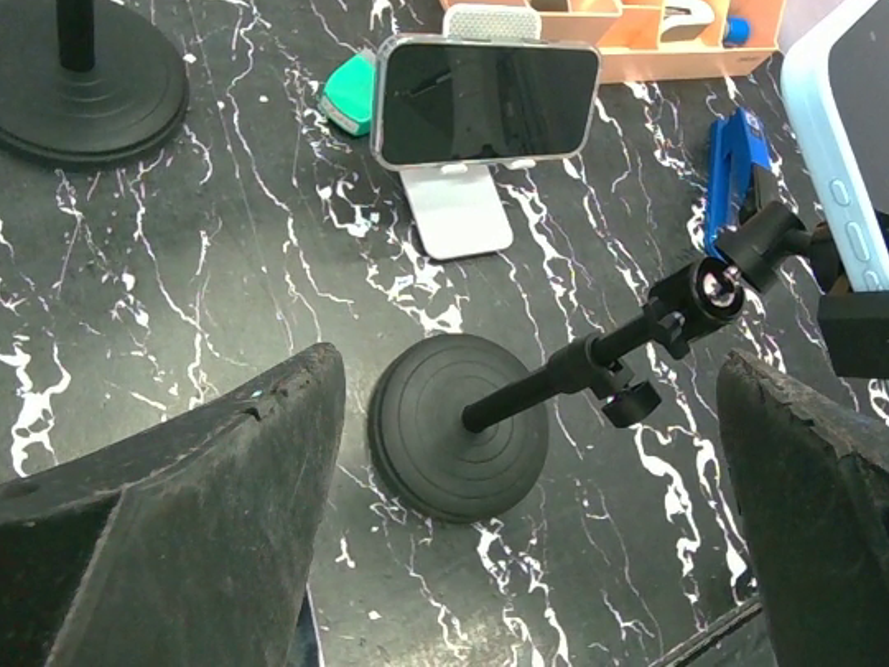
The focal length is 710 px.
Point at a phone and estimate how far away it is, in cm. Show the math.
Position in the image: (483, 102)
Edge pixels: (483, 162), (489, 42)
Size in the image = sqrt((489 - 483)^2 + (162 - 42)^2) = 120 px
Actual size: about 7.1 cm
Distance from the camera = focal length * actual size / size in the image = 710 * 7.1 / 120 = 42.0 cm
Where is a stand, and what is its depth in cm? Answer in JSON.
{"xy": [79, 106], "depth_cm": 38.0}
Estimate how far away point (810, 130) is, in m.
0.171
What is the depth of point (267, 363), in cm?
39.3
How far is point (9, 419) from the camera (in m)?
0.328
